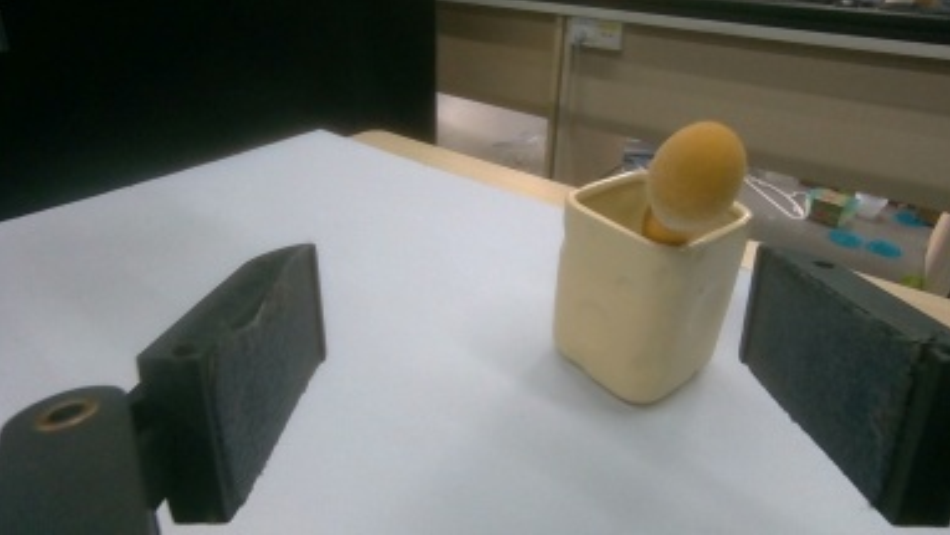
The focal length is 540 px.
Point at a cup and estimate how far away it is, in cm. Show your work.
Pixel: (650, 299)
Edge pixels: (560, 263), (722, 313)
Size in pixels = √((722 − 560)² + (313 − 263)²) = 170 px
Physical size ≈ 9.4 cm
Depth = focal length × physical size ÷ size in pixels = 540 × 9.4 ÷ 170 = 29.9 cm
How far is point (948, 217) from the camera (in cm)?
153.4
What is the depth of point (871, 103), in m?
1.311
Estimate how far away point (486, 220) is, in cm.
51.5
